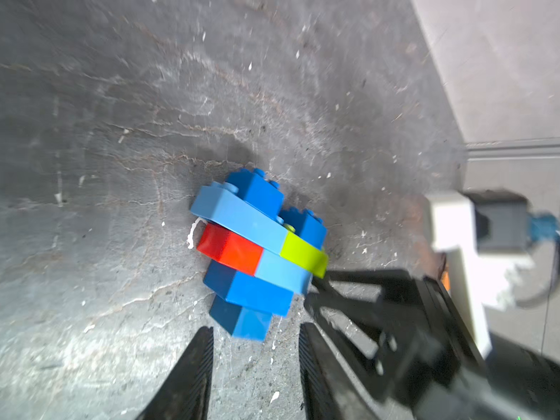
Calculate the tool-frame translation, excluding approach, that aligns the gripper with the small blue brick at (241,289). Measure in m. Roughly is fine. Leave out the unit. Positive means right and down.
-0.01, 0.03

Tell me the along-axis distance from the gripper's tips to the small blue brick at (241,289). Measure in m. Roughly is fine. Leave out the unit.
0.05

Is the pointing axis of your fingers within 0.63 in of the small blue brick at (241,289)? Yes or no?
no

